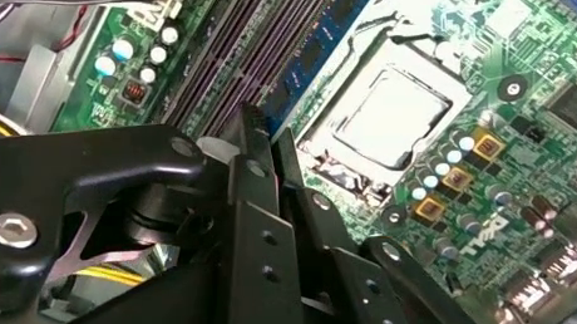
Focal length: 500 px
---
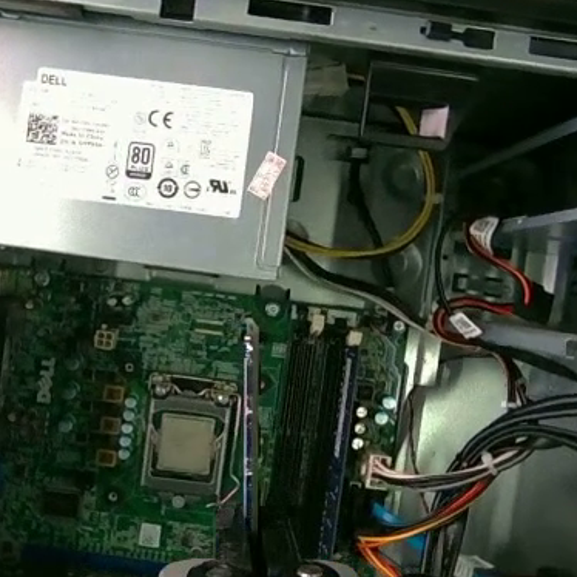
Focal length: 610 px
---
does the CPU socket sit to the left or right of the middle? left
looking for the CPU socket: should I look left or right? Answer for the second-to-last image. right
